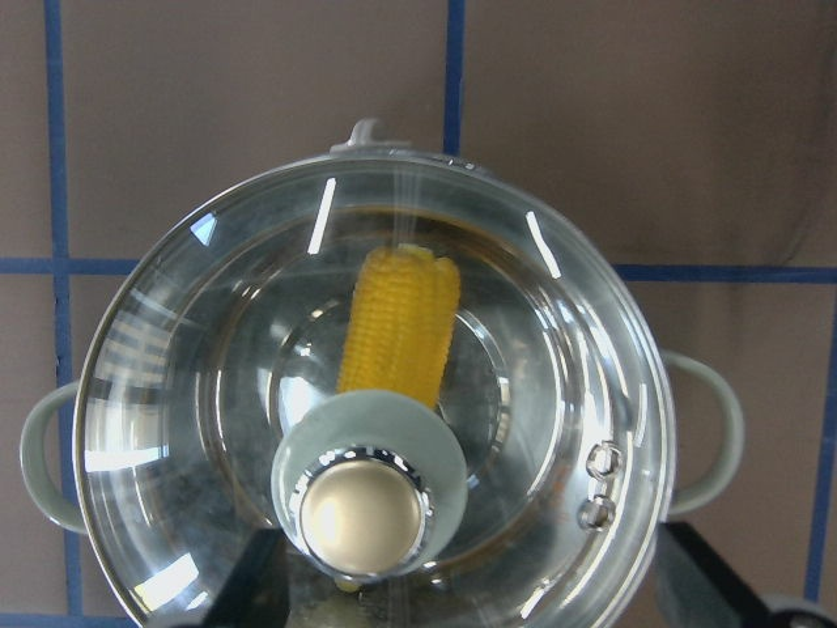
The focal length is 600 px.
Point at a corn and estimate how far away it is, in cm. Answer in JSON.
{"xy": [406, 301], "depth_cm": 27.4}
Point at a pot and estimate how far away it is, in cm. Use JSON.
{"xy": [498, 497], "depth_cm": 32.8}
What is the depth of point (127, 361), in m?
0.25
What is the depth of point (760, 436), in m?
0.38
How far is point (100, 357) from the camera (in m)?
0.24
